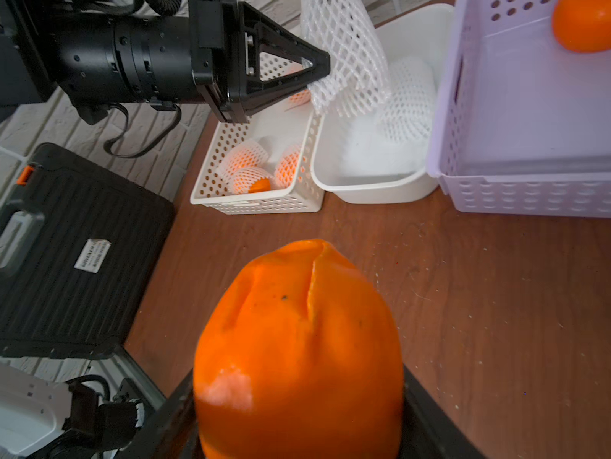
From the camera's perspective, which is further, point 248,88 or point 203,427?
point 248,88

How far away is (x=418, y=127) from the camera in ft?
1.103

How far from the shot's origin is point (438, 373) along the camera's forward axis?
9.53 inches

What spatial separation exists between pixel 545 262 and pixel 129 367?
69.6 cm

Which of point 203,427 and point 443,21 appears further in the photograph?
point 443,21

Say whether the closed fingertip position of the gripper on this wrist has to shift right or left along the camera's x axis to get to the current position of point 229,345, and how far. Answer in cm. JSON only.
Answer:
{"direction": "left", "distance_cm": 1.8}

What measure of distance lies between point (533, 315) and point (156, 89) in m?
0.346

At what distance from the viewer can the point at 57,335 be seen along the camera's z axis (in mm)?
491

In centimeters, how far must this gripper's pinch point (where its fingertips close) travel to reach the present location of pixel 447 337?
20.8

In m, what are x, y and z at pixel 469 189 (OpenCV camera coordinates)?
(0.144, -0.033, 0.229)

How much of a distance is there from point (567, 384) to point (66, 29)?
0.430 meters

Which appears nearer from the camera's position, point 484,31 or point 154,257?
point 484,31

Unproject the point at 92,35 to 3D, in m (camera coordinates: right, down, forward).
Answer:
(-0.146, -0.124, 0.171)

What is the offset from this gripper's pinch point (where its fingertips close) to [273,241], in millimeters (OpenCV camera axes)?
(-53, -30, 332)

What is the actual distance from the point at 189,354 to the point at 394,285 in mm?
369

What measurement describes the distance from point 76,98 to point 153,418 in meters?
0.226

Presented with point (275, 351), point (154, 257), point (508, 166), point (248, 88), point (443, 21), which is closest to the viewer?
point (275, 351)

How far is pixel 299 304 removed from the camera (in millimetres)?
69

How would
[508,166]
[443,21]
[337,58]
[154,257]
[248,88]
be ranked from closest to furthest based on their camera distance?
[248,88], [337,58], [508,166], [443,21], [154,257]

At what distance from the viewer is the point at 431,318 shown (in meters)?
0.260

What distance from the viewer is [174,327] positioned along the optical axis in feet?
1.627

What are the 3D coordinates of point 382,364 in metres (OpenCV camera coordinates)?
(0.021, 0.034, 0.070)

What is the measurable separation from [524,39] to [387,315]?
394 millimetres

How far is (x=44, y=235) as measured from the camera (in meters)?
0.472

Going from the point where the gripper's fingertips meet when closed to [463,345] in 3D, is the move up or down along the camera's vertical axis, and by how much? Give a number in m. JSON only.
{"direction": "down", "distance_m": 0.049}

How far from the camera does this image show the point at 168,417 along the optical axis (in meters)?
0.067

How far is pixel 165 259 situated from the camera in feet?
1.982
